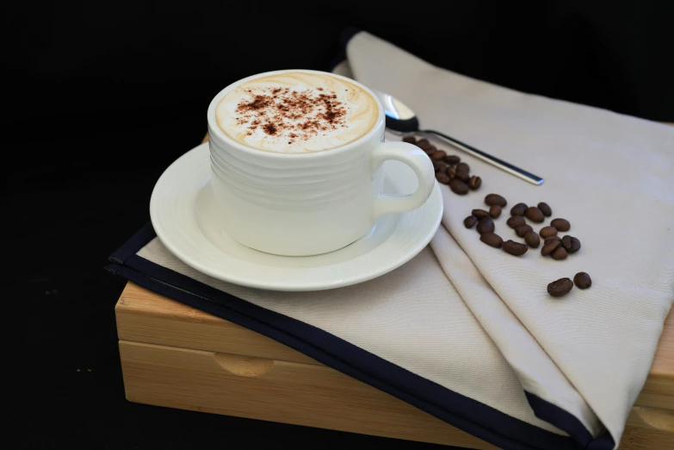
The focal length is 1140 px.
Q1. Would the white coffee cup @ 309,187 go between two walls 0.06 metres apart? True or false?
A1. False.

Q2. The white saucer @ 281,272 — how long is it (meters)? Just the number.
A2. 0.139

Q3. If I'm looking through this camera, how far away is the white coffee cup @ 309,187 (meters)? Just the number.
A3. 0.547

